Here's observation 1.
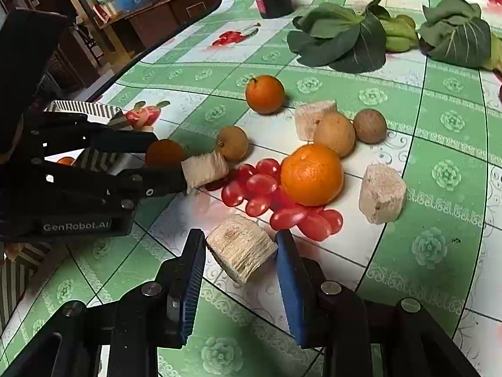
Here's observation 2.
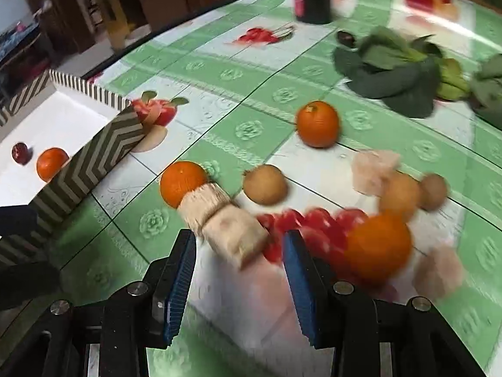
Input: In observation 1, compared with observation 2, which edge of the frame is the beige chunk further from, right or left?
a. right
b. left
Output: b
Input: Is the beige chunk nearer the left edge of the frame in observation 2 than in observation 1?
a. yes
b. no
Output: a
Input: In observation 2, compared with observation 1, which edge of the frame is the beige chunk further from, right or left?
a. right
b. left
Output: a
